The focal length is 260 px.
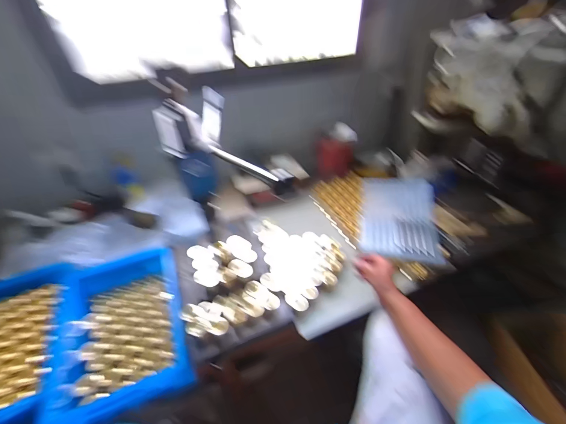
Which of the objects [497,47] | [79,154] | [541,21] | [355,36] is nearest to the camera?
[541,21]

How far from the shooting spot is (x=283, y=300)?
65.4 cm

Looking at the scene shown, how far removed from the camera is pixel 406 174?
99.3 cm

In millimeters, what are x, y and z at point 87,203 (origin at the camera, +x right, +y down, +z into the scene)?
(-656, -30, 862)

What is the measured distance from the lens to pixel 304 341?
2.012 ft

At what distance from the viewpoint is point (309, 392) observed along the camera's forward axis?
568mm

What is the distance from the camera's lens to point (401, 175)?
1020mm

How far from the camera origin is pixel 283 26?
1.032 meters

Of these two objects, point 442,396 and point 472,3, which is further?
point 472,3

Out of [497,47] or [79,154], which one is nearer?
[497,47]

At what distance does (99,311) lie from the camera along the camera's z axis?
0.654 m

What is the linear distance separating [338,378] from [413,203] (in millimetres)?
584

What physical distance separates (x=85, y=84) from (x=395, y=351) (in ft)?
3.418

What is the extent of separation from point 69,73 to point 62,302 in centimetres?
61.4

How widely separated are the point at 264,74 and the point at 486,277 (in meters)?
1.265

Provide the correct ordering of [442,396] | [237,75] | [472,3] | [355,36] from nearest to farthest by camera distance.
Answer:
[442,396] → [472,3] → [355,36] → [237,75]

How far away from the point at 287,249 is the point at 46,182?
30.54 inches

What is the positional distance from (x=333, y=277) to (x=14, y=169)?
986 mm

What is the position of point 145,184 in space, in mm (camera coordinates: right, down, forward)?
(-475, -96, 890)

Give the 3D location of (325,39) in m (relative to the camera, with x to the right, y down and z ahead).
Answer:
(0.165, -0.668, 0.993)

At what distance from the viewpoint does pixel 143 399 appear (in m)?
0.534

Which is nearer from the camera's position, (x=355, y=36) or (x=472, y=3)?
(x=472, y=3)

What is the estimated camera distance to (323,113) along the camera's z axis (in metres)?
1.108
